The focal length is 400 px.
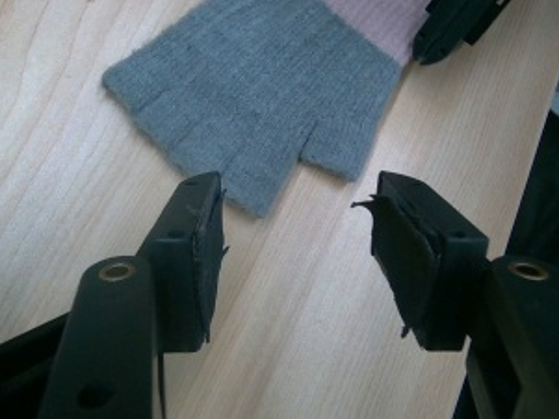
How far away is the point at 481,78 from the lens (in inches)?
8.71

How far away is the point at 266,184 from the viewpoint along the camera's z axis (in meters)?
0.18

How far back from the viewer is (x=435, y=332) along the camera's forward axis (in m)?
0.08

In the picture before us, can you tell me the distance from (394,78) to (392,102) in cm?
1.4

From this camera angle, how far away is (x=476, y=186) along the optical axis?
0.678ft

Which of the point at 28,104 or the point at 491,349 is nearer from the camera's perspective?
the point at 491,349

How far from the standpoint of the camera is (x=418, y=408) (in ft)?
0.58

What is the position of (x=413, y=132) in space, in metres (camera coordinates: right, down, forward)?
(0.068, -0.039, 0.205)

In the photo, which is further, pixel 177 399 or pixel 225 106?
pixel 225 106

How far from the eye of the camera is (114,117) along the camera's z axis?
0.579 ft

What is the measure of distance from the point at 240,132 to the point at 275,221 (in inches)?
1.74

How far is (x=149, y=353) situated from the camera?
0.189 feet

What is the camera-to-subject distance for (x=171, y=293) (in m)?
0.08

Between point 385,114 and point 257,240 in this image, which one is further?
point 385,114

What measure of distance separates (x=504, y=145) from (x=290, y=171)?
11.9cm

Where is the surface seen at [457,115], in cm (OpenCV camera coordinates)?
(9.4, -4.9, 21.3)

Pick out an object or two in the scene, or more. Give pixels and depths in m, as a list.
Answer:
- glove (270, 93): 0.193 m
